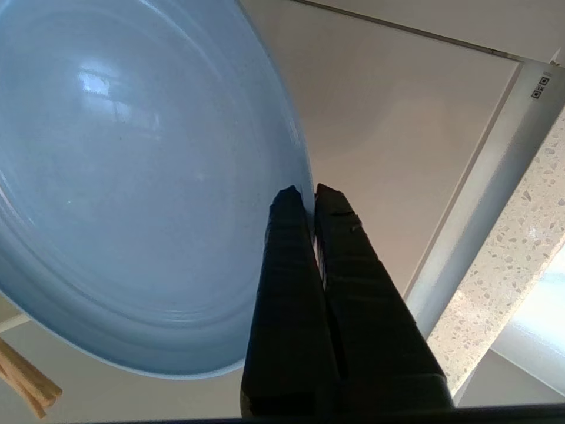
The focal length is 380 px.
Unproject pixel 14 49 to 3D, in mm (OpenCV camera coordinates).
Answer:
(-120, -72, 168)

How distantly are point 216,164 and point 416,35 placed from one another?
176 mm

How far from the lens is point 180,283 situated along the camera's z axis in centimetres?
18.8

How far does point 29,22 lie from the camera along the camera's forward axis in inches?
6.23

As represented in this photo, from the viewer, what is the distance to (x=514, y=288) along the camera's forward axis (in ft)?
0.764

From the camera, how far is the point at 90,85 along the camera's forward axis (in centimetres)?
16.8

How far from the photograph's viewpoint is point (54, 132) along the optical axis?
0.184m

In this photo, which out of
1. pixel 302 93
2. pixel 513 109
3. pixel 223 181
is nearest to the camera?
pixel 223 181

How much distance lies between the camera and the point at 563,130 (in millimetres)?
197

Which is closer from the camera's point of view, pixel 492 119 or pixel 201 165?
pixel 201 165

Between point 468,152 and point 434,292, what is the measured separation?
11.2cm

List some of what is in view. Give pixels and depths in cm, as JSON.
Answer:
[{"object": "chopsticks", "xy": [3, 364], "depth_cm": 26.1}, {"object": "dusty-blue plate", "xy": [97, 176], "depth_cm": 18.6}]

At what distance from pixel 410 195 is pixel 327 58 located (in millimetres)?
126

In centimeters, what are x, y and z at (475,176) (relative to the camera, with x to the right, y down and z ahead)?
(12.6, -2.3, 25.1)

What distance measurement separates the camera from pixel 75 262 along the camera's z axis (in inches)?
8.08

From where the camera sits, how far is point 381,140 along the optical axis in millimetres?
290

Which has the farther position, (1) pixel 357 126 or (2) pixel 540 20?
(1) pixel 357 126

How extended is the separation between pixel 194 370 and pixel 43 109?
0.467 feet
